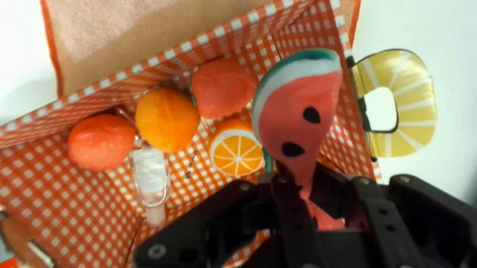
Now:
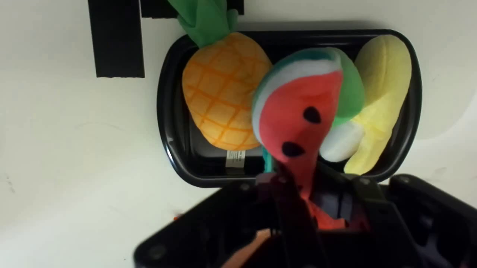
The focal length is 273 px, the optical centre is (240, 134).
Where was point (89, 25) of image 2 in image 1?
out of view
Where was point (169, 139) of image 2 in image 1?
out of view
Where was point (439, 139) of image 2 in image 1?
out of view
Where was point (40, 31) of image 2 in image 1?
out of view
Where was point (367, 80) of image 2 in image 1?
out of view
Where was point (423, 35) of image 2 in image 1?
out of view
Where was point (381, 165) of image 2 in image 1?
out of view
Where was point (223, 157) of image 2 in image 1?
out of view
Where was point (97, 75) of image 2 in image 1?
out of view
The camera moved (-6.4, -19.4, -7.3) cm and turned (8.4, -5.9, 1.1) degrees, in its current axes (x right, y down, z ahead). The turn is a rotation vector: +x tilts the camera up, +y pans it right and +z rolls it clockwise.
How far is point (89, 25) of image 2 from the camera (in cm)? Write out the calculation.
Same point in image 1: out of view, so can't triangulate
Depth ≈ 27.3 cm
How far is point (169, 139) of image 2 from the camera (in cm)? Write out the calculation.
Same point in image 1: out of view, so can't triangulate
Depth ≈ 27.8 cm
